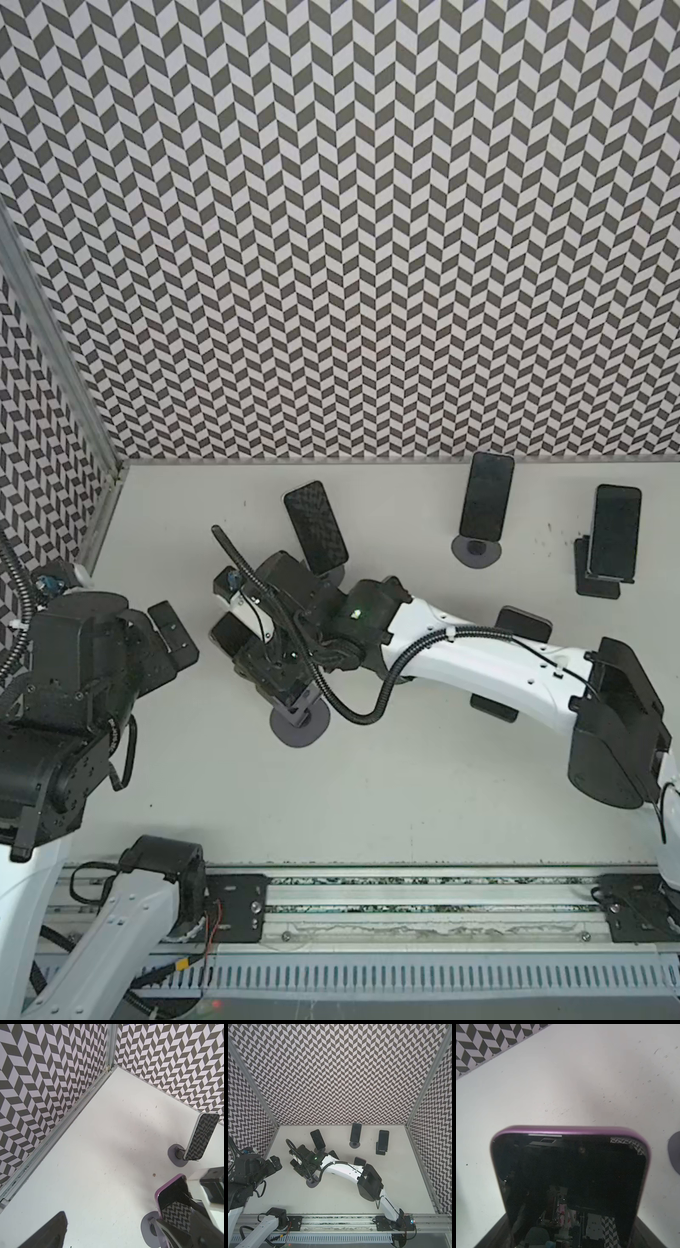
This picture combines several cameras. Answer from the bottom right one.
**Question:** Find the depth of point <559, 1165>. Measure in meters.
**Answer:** 0.061 meters

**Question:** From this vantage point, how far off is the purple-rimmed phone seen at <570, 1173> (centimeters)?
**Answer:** 6.2 centimeters

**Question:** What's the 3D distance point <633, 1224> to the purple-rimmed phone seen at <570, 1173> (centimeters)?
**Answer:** 4.4 centimeters

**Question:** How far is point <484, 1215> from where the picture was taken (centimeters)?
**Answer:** 22.7 centimeters

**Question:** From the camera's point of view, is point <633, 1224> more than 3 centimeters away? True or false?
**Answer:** True

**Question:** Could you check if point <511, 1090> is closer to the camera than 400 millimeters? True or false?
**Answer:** True

